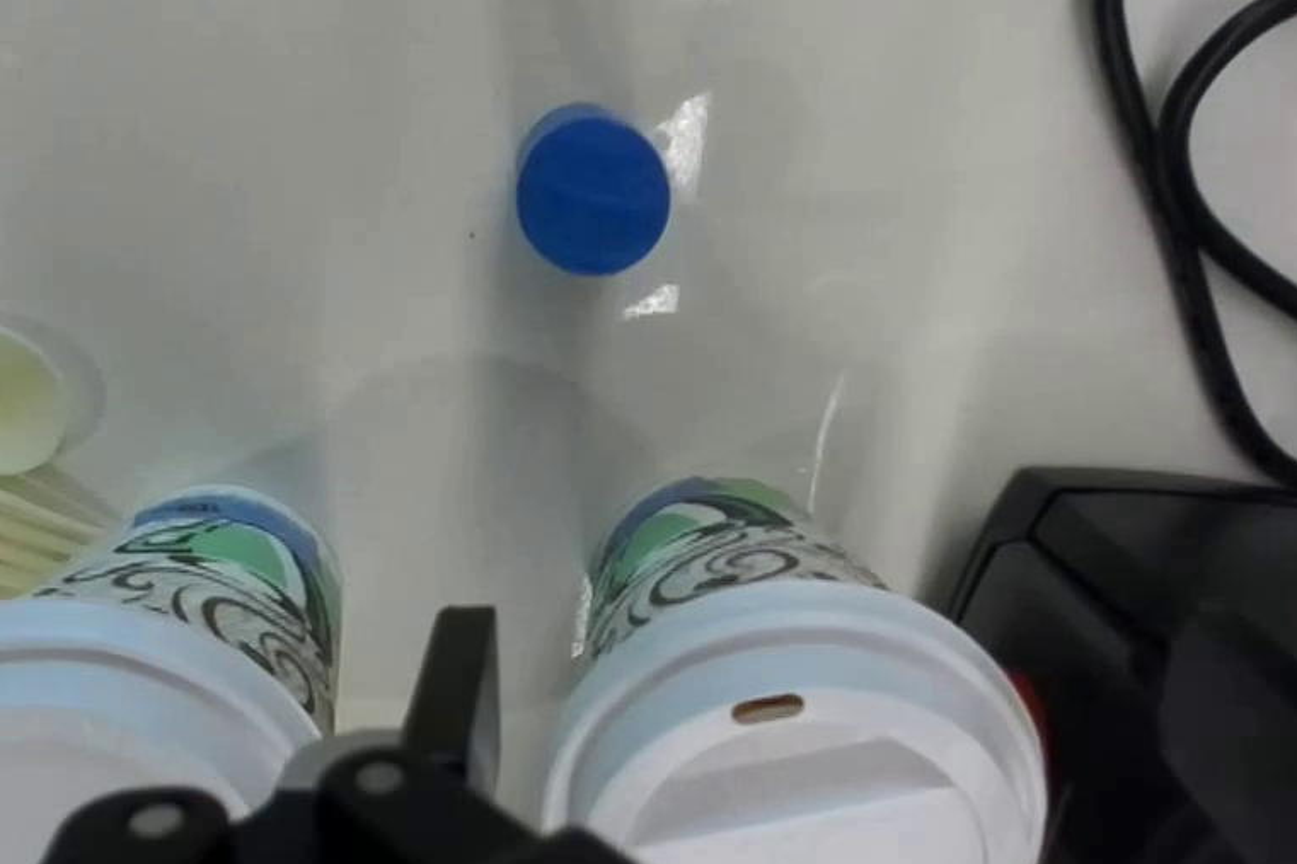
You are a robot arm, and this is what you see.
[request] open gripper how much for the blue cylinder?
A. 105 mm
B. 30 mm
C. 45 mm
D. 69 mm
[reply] B
